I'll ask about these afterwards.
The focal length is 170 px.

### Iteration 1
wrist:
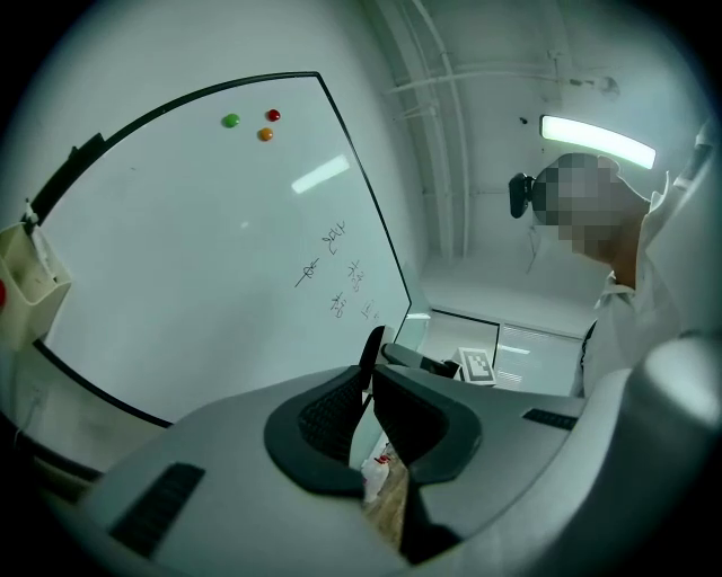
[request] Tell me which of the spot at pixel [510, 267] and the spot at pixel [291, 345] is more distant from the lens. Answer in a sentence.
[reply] The more distant is the spot at pixel [510, 267].
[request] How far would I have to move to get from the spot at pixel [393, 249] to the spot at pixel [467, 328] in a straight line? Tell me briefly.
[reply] About 1.936 meters, straight-line.
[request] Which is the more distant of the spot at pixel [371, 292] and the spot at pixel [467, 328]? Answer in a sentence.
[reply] The spot at pixel [467, 328] is further away.

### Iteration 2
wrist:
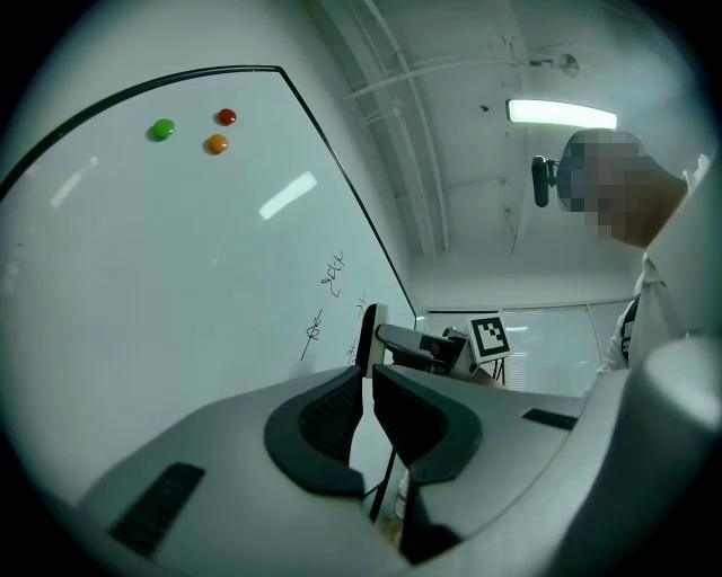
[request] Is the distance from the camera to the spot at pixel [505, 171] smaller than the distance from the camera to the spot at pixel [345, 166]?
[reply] no
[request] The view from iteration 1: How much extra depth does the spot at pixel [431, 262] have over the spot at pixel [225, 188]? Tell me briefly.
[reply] 2.524 meters behind.
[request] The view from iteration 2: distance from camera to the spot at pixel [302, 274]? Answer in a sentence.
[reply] The spot at pixel [302, 274] sits about 0.294 meters away.
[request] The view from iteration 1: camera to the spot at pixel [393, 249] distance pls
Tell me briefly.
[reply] Maybe 0.798 meters.
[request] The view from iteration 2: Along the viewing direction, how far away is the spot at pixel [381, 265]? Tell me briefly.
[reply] 0.601 meters, roughly.
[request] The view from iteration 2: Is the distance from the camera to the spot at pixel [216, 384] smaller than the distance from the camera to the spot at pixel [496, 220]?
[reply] yes
